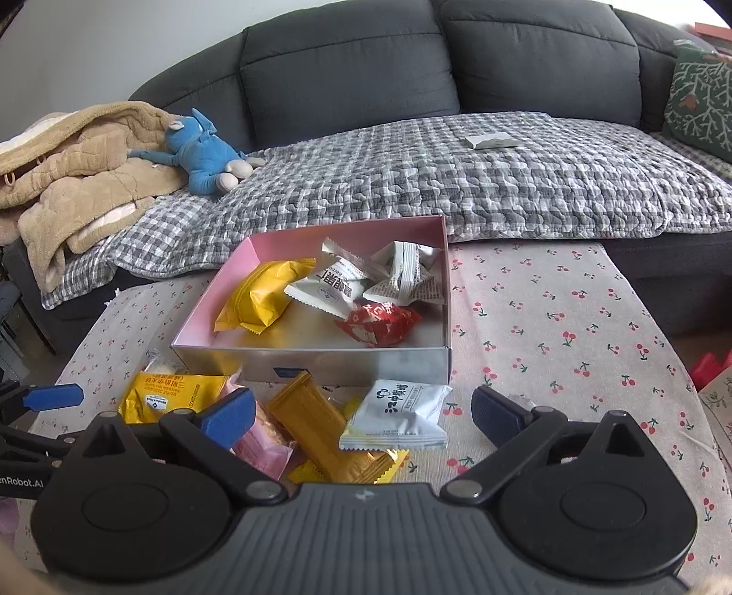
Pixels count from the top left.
As seen in the photo, which lies farther from the camera: the red packet at [380, 323] or the yellow packet at [266, 300]? Format: JSON

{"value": "yellow packet"}

In this picture, how far from the camera is the spot at pixel [201, 529] in cm? Round it. Format: JSON

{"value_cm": 4}

Distance of the pink packet at [266, 446] from the lens in cm? Round it. Format: JSON

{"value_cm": 20}

Ranking the open pink-lined box at [316, 362] and the gold packet at [320, 430] by distance from the camera, which comes out farther? Format: JSON

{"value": "open pink-lined box"}

Quick sanity check: the white packet at [398, 414] more than 9 cm out from the camera? Format: JSON

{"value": true}

What's the range from the camera to the spot at pixel [408, 420] in cm? Round it. Format: JSON

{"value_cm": 19}

Depth reading at the spot at pixel [133, 199] in cm? Round it. Format: JSON

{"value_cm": 65}

